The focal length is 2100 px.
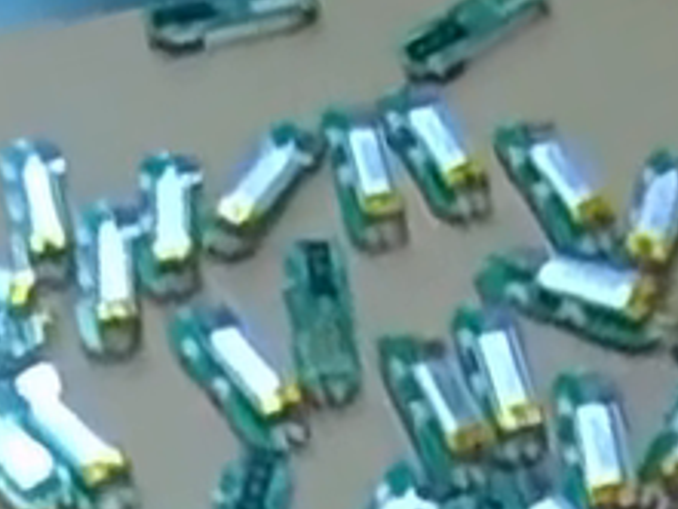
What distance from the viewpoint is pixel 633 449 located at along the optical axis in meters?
0.432

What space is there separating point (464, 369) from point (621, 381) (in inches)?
1.34

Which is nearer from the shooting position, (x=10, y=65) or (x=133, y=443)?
(x=133, y=443)

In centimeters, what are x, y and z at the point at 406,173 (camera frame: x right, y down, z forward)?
(1.5, -1.9, 48.6)

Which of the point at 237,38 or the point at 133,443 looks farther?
the point at 237,38

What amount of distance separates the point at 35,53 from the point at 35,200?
0.050 metres

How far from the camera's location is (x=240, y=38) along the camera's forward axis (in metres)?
0.524

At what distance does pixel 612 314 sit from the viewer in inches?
18.02

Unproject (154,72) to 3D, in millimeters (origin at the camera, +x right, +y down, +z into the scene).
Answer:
(-45, -45, 521)

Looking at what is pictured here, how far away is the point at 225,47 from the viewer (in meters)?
0.524

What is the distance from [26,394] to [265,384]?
0.169ft

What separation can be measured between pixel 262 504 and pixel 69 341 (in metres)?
0.062

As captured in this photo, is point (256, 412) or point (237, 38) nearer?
point (256, 412)

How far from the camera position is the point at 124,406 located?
1.466 ft

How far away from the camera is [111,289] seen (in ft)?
1.553

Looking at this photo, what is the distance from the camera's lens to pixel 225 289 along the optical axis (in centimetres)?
47.1

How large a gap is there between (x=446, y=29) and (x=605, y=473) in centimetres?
13.3

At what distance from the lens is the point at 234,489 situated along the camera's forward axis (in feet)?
1.411

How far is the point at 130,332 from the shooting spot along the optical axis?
457mm

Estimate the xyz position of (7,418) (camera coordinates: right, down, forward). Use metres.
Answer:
(-0.070, 0.035, 0.441)

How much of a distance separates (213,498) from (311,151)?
0.095 m
